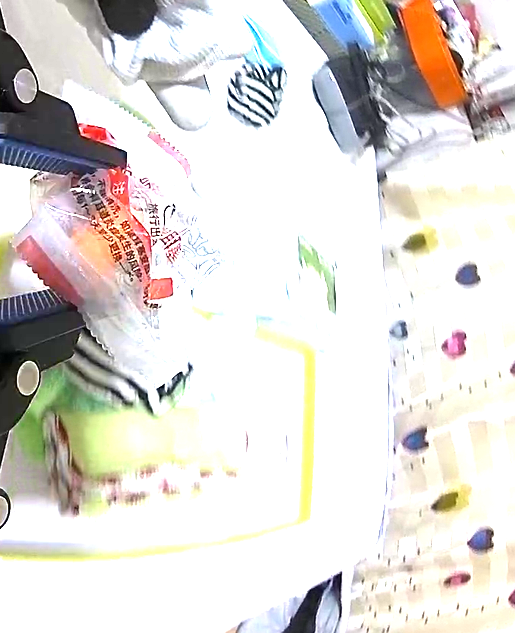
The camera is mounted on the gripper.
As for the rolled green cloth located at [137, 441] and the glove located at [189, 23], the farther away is the rolled green cloth.
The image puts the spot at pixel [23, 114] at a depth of 0.069m.
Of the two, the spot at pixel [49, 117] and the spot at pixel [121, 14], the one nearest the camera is the spot at pixel [49, 117].
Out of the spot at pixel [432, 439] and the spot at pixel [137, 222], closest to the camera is the spot at pixel [137, 222].
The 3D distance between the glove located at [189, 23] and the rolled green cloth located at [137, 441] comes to 0.187m.
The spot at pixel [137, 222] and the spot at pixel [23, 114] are 0.043m apart.
